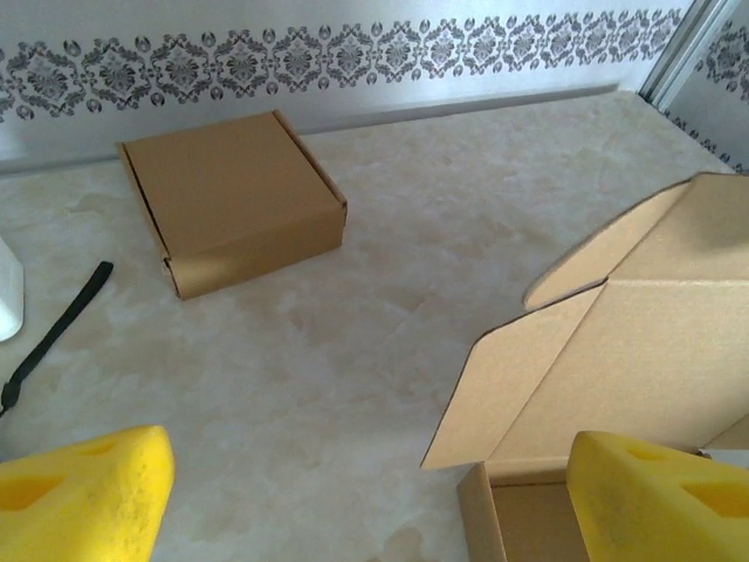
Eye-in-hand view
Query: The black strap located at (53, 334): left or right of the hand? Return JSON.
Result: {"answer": "left"}
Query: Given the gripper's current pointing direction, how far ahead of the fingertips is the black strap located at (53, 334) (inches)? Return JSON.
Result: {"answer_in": 8.6}
